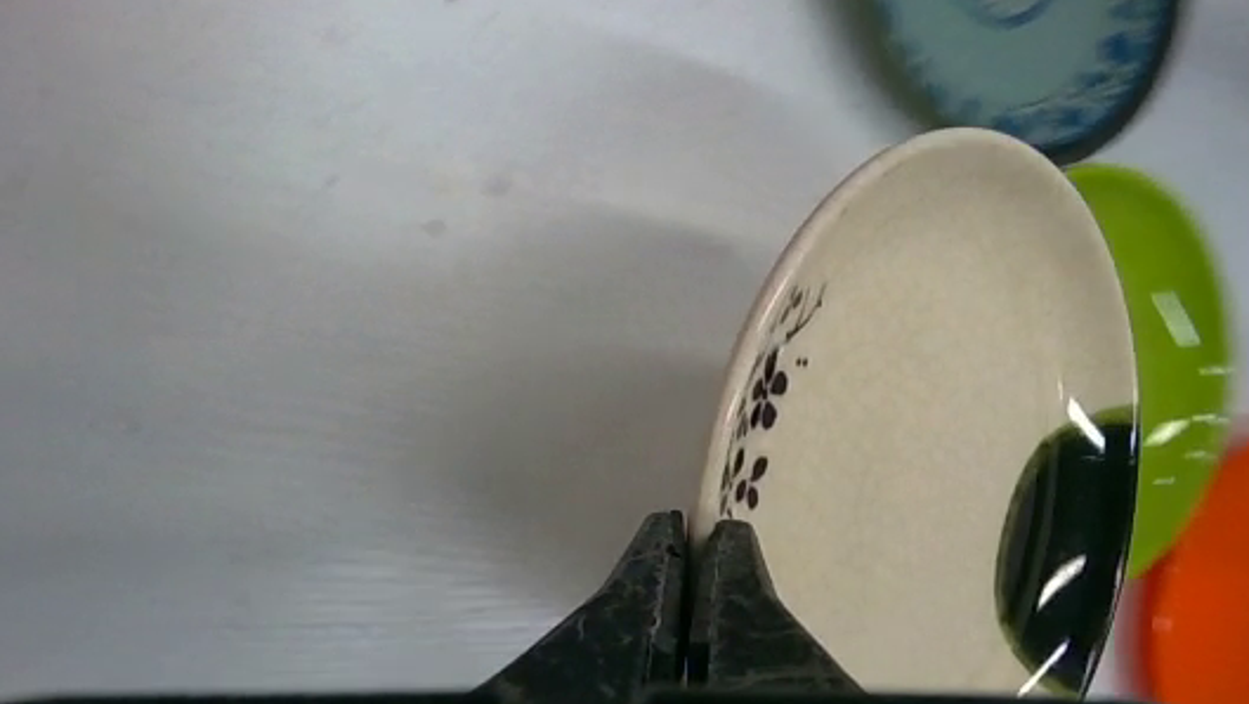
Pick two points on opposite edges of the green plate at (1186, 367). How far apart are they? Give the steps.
True span ≈ 13.3 cm
Opposite edges: (1138, 171), (1191, 515)
Apparent span = √((1191 - 1138)² + (515 - 171)²) = 348 px
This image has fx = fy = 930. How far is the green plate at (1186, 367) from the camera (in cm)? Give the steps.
Depth = focal length × true span / apparent span = 930 × 13.3 / 348 = 35.5 cm
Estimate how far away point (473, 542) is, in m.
0.24
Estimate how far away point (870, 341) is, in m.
0.17
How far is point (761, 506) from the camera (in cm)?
16.2
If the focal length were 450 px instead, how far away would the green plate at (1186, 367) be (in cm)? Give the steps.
Depth = focal length × true span / apparent span = 450 × 13.3 / 348 = 17.2 cm
